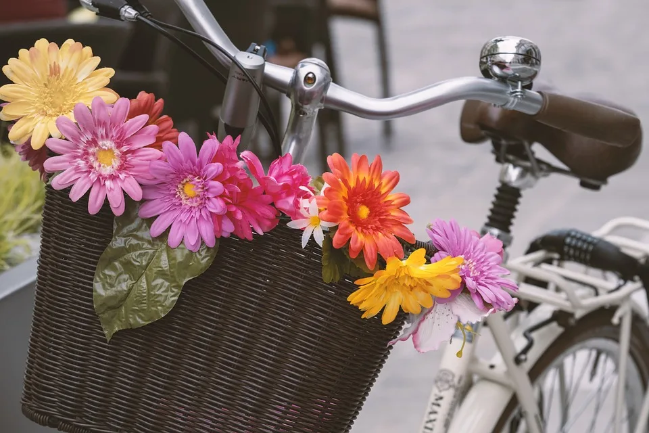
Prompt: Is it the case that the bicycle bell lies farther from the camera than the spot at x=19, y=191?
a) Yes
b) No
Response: b) No

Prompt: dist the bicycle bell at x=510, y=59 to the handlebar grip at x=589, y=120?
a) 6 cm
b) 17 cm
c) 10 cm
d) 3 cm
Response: b) 17 cm

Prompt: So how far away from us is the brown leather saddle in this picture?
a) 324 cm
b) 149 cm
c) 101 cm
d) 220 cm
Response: b) 149 cm

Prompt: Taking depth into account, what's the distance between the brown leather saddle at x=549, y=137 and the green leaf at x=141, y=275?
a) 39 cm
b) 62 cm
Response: b) 62 cm

